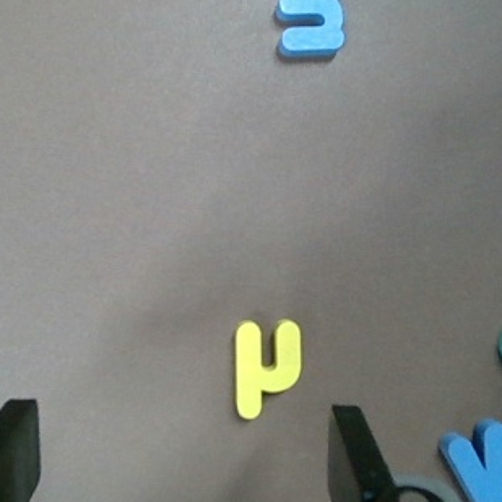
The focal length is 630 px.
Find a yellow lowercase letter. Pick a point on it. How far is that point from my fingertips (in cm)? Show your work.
Where the fingertips would meet: pixel (183, 446), depth ≈ 16.4 cm
Yellow lowercase letter: pixel (249, 376), depth ≈ 22.4 cm
Ahead = object depth - fingertip depth = 22.4 - 16.4 = 6.0 cm
Right of the fingertips ≈ 2.0 cm
Down from the fingertips ≈ -0.2 cm
Straight-line distance = sqrt(ahead^2 + right^2 + down^2) = sqrt(6.0^2 + 2.0^2 + (-0.2)^2) = 6.3 cm
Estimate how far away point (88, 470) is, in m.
0.224
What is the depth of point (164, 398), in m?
0.228
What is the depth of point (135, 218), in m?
0.233
